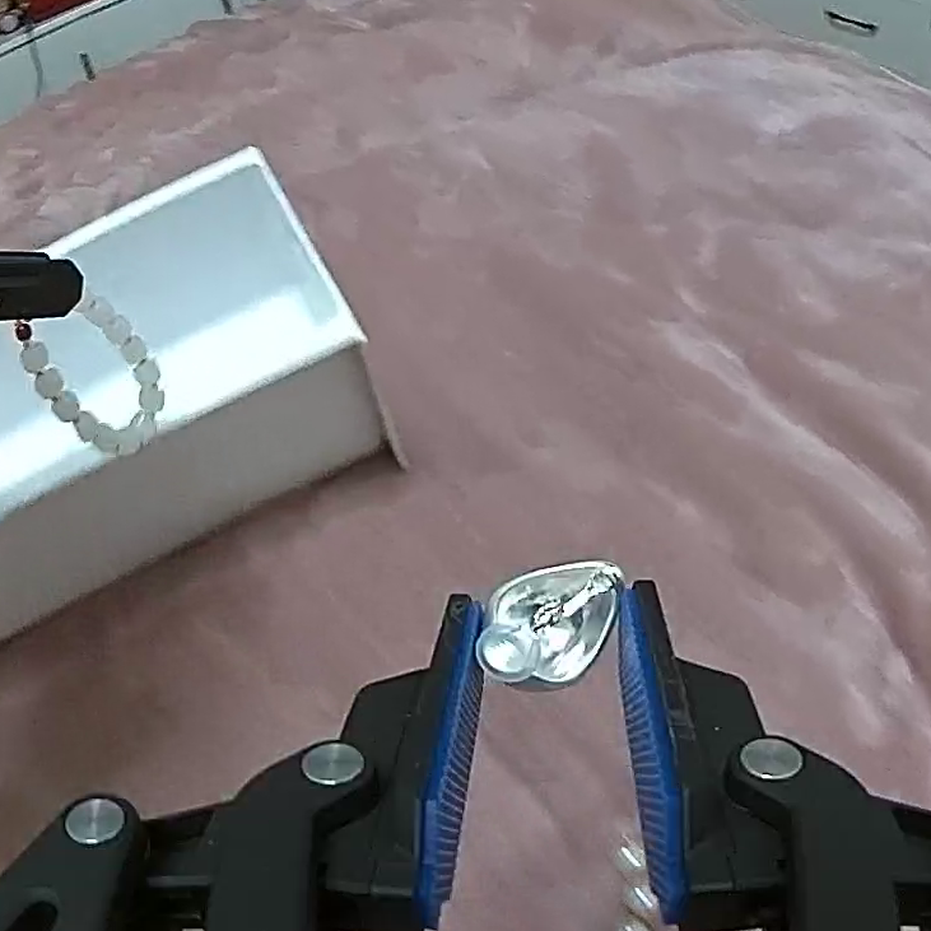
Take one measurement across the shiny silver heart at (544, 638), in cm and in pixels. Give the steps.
Physical size: about 2.0 cm
Edges: (535, 685), (559, 566)
Size in the image = sqrt((559 - 535)^2 + (685 - 566)^2) = 121 px
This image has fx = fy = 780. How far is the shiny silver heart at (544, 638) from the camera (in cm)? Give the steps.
Distance = focal length * physical size / size in the image = 780 * 2.0 / 121 = 12.9 cm
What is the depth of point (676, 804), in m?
0.070
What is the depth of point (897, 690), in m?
0.273
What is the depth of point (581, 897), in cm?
23.4
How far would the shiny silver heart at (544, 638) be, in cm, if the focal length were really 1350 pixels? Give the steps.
Distance = focal length * physical size / size in the image = 1350 * 2.0 / 121 = 22.3 cm
